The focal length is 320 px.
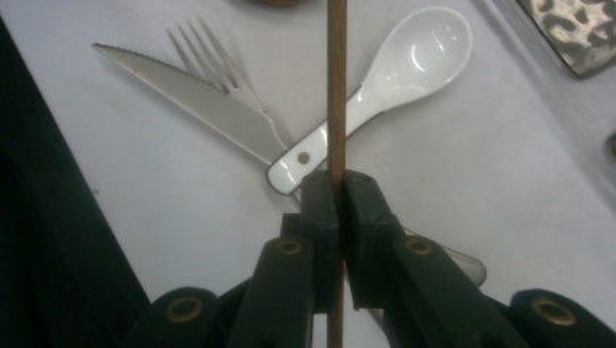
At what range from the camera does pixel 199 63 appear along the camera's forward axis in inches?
6.89

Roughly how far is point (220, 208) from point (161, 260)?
0.127 feet

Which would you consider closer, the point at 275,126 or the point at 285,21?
the point at 275,126

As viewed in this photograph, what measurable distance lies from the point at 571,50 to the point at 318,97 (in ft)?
0.499

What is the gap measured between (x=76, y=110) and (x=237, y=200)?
0.098 metres

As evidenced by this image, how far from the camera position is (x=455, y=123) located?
18.1cm

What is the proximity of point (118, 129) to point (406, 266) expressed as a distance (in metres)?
0.164

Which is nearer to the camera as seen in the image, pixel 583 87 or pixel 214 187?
pixel 214 187

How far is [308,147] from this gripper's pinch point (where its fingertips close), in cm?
4.5

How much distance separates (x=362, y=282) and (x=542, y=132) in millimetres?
175

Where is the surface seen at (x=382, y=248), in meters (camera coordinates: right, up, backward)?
(0.017, -0.017, -0.072)

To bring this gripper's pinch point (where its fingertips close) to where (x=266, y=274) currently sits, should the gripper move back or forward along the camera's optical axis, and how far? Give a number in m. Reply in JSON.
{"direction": "back", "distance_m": 0.052}

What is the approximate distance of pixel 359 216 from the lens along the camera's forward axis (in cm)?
7.4

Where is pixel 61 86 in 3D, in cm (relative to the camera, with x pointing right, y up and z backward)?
(-13.2, 4.7, -16.8)

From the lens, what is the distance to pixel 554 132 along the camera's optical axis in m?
0.185

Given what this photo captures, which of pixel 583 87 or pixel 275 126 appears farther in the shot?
pixel 583 87

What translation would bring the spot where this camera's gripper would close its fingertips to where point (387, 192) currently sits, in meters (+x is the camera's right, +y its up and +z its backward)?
(0.035, -0.003, -0.061)

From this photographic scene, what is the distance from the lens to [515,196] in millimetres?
178

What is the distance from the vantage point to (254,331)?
48 millimetres

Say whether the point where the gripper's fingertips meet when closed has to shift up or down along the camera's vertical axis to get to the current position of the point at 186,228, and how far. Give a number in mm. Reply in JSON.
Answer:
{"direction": "down", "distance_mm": 21}

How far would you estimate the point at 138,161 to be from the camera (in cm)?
16.5

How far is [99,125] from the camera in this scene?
166 millimetres

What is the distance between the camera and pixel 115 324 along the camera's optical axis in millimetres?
176

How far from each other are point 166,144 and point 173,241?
0.168ft

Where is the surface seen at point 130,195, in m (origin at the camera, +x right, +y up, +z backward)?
(-0.092, -0.011, -0.162)
